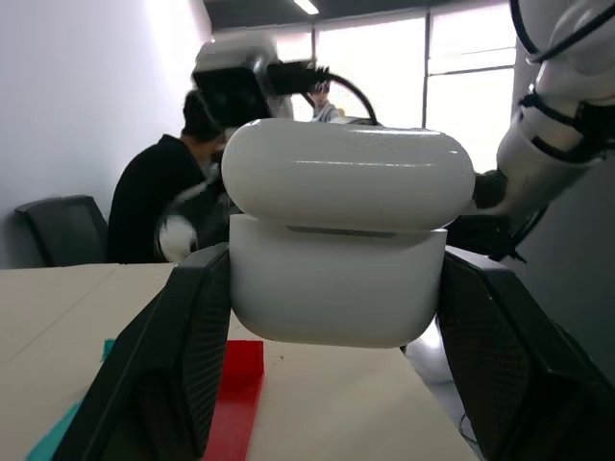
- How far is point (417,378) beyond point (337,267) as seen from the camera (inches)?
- My estimate is 12.8 inches.
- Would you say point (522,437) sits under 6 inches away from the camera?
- yes
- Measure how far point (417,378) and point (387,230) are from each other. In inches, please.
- Around 15.0 inches.
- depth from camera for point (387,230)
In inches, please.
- Estimated at 3.2 inches.
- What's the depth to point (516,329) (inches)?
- Somewhere near 2.4 inches.
